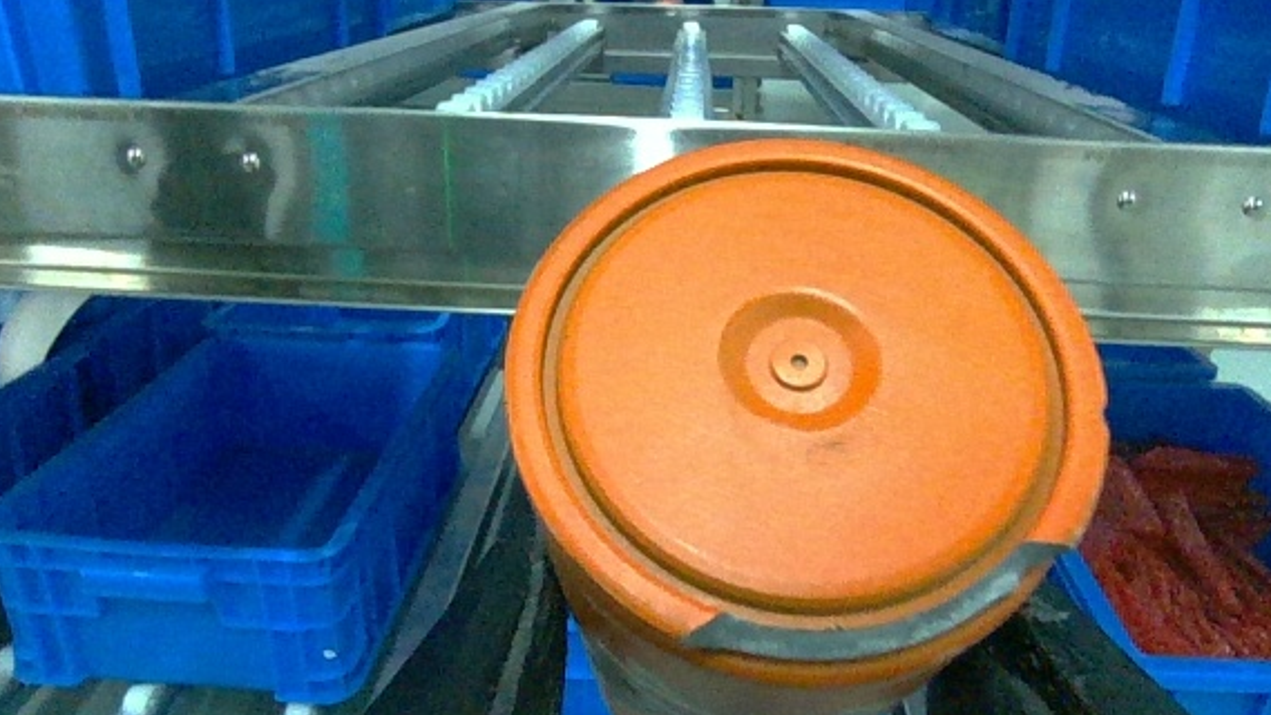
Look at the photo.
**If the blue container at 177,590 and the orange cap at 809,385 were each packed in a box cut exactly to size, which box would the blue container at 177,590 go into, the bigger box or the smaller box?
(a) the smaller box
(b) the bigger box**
(b)

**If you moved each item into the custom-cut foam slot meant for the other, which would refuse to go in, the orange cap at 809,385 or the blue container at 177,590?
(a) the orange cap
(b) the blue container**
(b)

